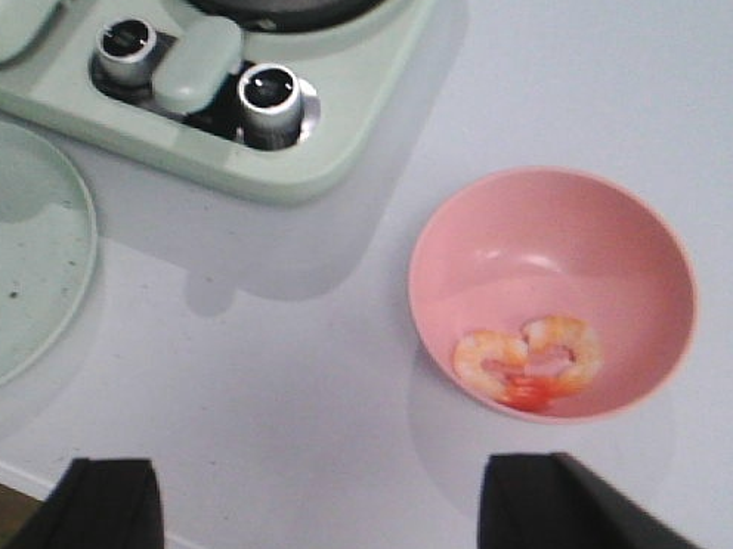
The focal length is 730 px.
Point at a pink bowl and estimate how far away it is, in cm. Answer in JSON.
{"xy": [575, 242], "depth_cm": 39.1}
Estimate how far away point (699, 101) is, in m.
0.450
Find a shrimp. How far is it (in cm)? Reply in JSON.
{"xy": [529, 363], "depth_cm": 38.1}
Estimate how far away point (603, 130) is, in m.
0.445
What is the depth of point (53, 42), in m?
0.411
